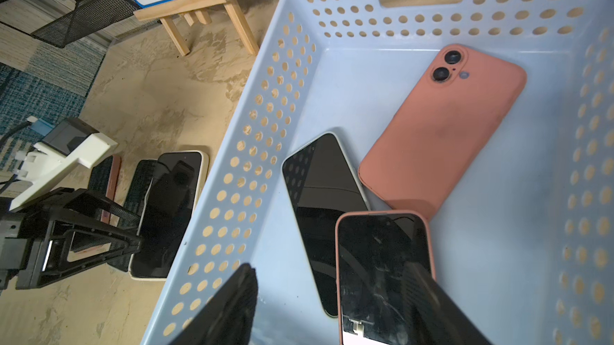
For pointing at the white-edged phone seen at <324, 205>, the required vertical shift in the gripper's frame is down.
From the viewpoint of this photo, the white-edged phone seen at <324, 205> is 0.228 m away.
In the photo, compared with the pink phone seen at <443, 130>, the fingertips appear lower.
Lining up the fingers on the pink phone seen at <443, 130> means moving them 0.098 m to the right and 0.008 m up.
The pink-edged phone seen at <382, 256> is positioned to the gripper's right.
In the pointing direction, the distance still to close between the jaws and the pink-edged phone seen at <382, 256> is 0.070 m.
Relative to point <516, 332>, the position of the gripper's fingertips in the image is higher.
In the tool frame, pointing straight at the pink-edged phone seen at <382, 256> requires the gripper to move down.
